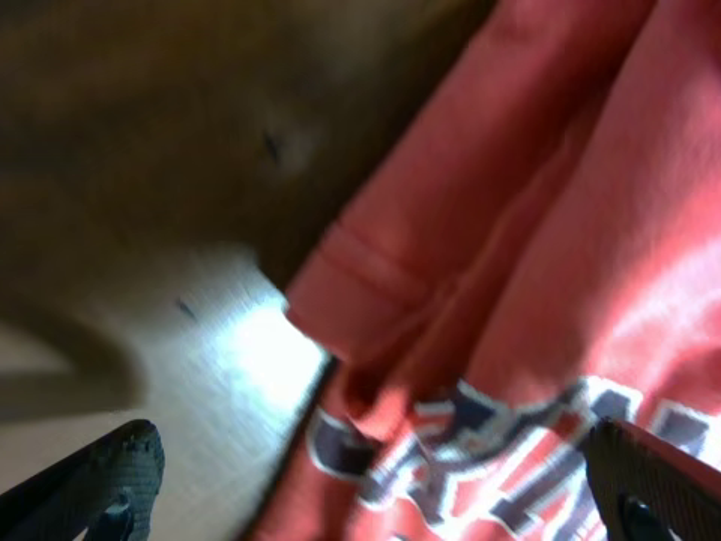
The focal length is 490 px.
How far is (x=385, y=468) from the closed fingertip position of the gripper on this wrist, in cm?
1.4

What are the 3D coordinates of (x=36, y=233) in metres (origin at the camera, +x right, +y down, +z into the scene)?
(-0.059, -0.007, 0.090)

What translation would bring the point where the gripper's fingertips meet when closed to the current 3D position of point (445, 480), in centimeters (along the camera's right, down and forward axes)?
(1.5, 1.0, 0.5)

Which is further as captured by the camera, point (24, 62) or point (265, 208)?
point (265, 208)

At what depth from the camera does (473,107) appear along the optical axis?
0.099 metres

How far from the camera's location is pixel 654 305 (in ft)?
0.305

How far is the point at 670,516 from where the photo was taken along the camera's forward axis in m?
0.070

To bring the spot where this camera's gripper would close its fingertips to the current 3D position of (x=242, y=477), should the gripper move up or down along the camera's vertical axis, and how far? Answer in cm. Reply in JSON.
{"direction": "down", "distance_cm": 1.8}

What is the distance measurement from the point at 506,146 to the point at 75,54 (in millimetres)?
81

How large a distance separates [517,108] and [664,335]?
2.20 inches

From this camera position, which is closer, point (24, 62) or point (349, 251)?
point (24, 62)

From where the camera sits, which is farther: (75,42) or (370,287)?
(370,287)

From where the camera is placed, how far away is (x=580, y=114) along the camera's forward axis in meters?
0.099

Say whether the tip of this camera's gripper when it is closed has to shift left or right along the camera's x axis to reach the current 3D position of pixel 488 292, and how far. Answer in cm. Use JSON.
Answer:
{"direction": "right", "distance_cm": 2.5}

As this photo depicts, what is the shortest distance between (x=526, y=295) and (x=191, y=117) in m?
0.073

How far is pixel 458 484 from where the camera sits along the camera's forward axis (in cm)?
9.9

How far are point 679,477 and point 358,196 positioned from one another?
0.249 feet

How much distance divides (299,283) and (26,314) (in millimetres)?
52

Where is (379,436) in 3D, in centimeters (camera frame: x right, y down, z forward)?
(0.4, 3.6, 10.5)

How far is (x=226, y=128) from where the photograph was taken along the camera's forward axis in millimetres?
94

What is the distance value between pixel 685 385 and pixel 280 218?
0.098m

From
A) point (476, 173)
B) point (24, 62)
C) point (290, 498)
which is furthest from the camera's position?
point (290, 498)

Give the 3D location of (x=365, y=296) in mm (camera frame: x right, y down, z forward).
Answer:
(1, 6, 106)

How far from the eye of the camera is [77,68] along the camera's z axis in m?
0.084

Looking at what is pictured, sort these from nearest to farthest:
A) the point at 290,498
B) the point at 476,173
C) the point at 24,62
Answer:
the point at 24,62, the point at 476,173, the point at 290,498

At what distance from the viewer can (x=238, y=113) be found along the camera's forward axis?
0.094m

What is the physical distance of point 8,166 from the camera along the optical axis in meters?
0.085
